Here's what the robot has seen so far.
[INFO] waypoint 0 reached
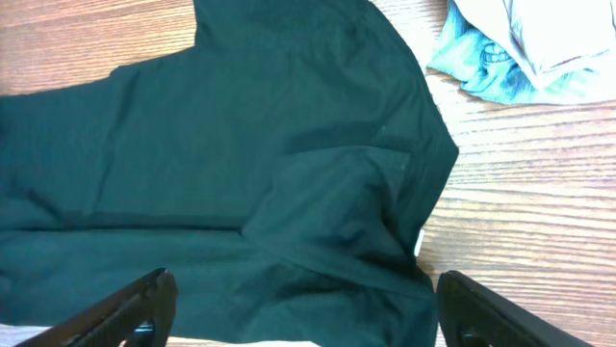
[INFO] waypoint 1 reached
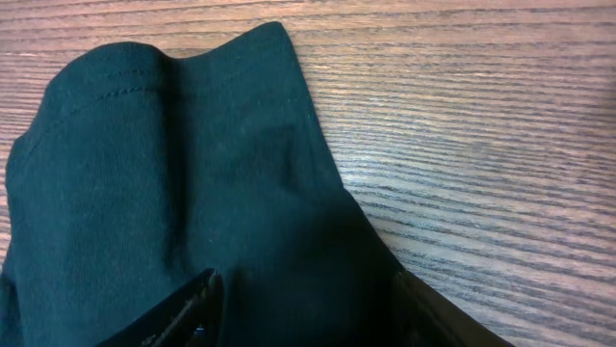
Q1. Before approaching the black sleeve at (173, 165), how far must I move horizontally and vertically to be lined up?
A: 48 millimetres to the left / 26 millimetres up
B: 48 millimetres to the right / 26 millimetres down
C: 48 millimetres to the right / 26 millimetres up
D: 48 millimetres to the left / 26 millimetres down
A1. A: 48 millimetres to the left / 26 millimetres up

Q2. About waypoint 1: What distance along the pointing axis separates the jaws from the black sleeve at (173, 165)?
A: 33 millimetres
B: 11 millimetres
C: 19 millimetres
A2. A: 33 millimetres

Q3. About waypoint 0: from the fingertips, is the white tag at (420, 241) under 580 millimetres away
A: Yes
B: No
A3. A: Yes

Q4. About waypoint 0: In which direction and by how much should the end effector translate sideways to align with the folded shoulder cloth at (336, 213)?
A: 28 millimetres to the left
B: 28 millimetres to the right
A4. B: 28 millimetres to the right

